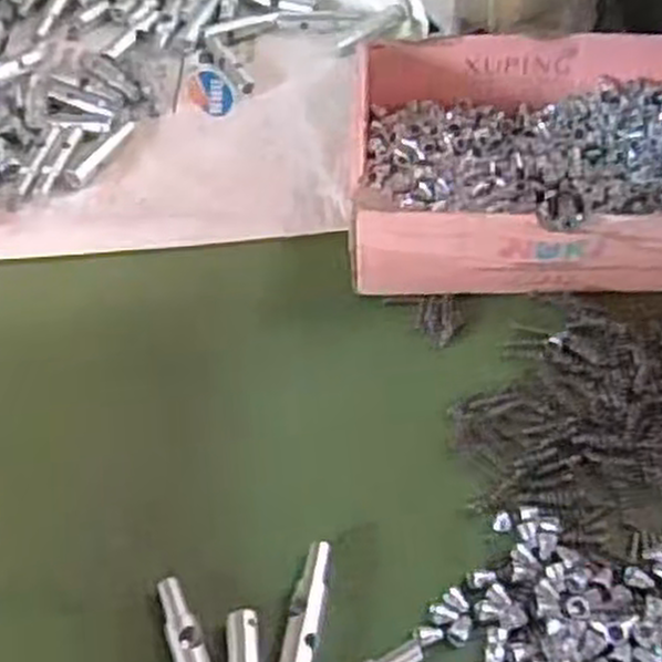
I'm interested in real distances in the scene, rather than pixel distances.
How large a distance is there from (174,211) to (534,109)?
7.87 inches

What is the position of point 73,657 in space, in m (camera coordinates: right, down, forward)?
(-0.094, 0.119, 0.336)

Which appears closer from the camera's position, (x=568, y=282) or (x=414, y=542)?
(x=414, y=542)

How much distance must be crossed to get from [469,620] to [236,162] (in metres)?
0.27

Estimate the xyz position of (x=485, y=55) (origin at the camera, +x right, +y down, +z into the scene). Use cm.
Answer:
(8.1, -14.5, 45.1)

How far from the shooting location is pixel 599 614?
314 millimetres

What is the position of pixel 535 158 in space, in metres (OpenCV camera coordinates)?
(0.105, -0.088, 0.443)

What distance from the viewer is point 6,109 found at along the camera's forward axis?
0.49 m

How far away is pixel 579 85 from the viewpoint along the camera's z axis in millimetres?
458

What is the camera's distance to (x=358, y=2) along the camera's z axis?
54.8 cm

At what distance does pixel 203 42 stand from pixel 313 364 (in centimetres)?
24.4

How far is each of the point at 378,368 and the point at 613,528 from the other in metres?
0.12

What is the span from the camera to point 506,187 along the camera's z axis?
0.43 metres

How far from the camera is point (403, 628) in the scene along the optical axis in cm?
32.2

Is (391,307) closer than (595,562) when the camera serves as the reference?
No

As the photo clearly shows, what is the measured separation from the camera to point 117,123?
0.49m

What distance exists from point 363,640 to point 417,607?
0.02 m

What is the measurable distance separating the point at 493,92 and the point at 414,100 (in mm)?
42

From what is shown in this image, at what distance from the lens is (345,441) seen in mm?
371

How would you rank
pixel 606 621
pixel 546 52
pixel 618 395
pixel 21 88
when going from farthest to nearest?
pixel 21 88 > pixel 546 52 > pixel 618 395 > pixel 606 621

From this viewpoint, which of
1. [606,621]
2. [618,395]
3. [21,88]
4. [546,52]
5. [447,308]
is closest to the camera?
[606,621]

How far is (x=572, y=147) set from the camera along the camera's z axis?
0.44m

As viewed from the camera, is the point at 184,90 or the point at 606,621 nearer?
the point at 606,621
